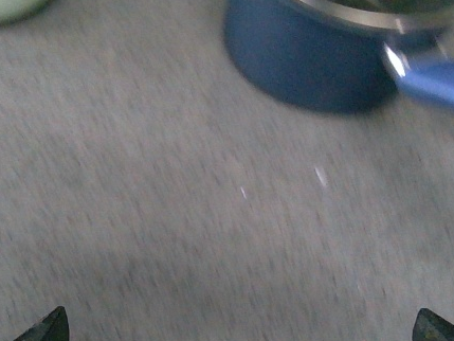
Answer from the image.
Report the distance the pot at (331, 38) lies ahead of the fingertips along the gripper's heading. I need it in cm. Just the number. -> 20.0
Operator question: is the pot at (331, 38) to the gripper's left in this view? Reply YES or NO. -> NO.
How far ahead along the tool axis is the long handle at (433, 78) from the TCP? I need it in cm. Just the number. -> 15.3
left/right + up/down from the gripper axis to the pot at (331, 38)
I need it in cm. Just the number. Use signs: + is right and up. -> [7.3, 4.0]
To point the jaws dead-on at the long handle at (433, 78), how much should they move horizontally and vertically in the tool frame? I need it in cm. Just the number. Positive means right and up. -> [11.5, 2.6]
